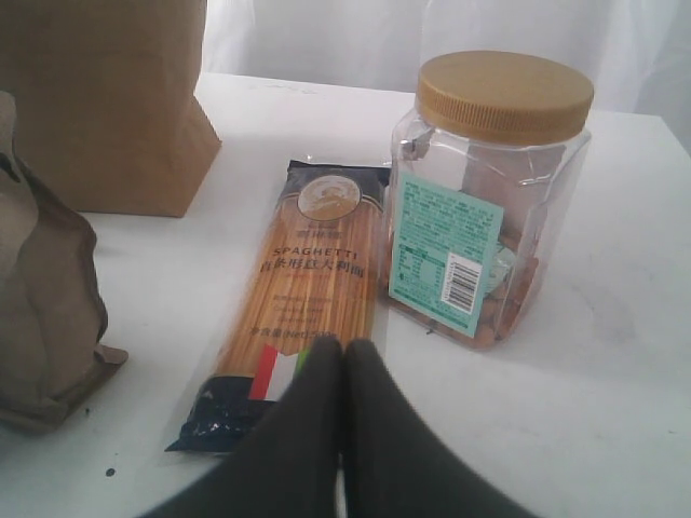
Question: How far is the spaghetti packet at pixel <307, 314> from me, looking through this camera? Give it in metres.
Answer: 0.329

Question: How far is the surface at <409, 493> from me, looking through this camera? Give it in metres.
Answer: 0.064

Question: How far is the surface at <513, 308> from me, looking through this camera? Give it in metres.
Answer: 0.340

